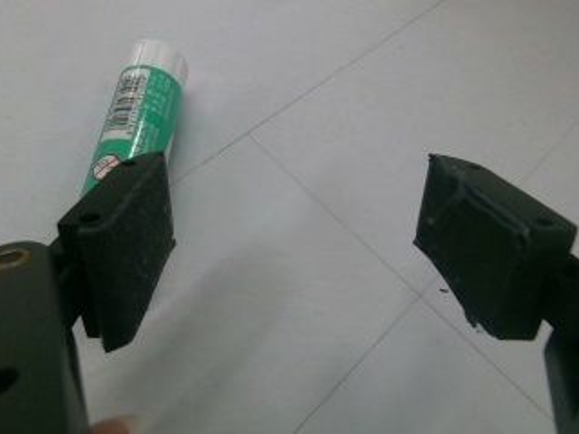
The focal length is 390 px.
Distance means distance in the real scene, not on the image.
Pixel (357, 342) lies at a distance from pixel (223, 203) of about 7 centimeters.
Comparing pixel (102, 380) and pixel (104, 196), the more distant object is pixel (102, 380).
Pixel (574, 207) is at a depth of 16 centimeters.
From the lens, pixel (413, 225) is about 15 centimeters away.
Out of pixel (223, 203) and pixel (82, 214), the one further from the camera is pixel (223, 203).
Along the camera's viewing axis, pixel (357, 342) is 13 centimeters out.
